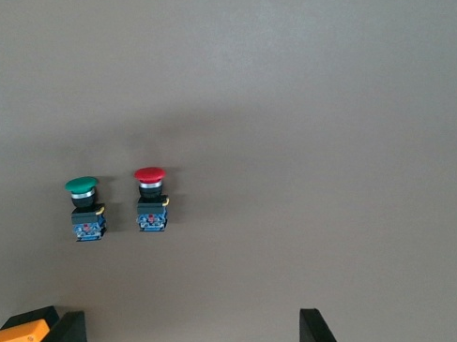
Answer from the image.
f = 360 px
**What is the vertical displacement of the green-capped button near 82,185 from the gripper axis in the end effector's frame (cm)? Format: JSON Use signs: + is down.**
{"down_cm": -2.5}

**Determine the axial distance between the fingertips and the red button near 149,175. Measure in cm. Format: JSON**
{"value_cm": 29.0}

**Determine whether the orange box near 15,341 is within 90 centimeters of the end-effector fingertips. Format: JSON**
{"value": true}

**Let me know the depth of the green-capped button near 82,185. Measure in cm. Format: JSON**
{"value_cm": 45.2}

